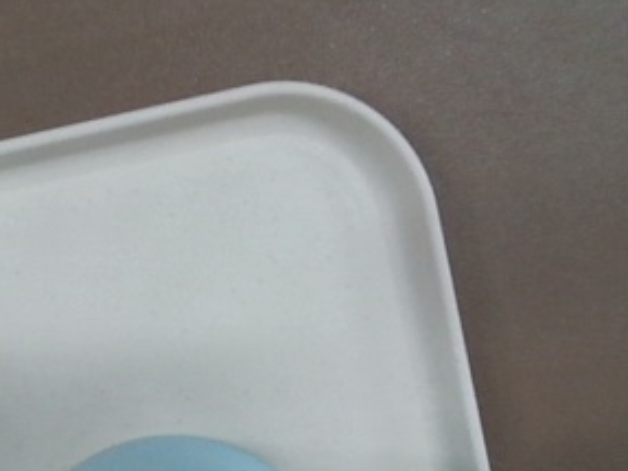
**Work out how far the point at column 160, row 360 is from the camera's viewpoint.
A) 0.194 meters
B) 0.098 meters
C) 0.070 meters
D) 0.138 meters**
A

**Let me know the depth of the point at column 460, row 136.
A) 0.445 meters
B) 0.963 meters
C) 0.206 meters**
C

**Tell me the distance from the camera to the point at column 587, row 349.
A) 0.212 meters
B) 0.022 meters
C) 0.047 meters
D) 0.100 meters**
A

**Not the pixel distance, the real one: how far is the point at column 42, row 355 from the point at column 160, row 360?
A) 0.027 meters
B) 0.014 meters**
A

**Distance of the point at column 484, row 340 from the lens?
A) 0.146 meters
B) 0.296 meters
C) 0.208 meters
D) 0.102 meters**
C

**What's the depth to the point at column 42, row 329?
A) 0.097 meters
B) 0.189 meters
C) 0.371 meters
D) 0.729 meters**
B

**how far is the point at column 460, row 136 from the point at column 484, row 340 in real life
A) 0.068 meters
B) 0.035 meters
C) 0.049 meters
D) 0.025 meters**
C

**dist the point at column 559, row 268 to the point at column 587, row 349?
A) 0.080 meters
B) 0.021 meters
C) 0.041 meters**
B

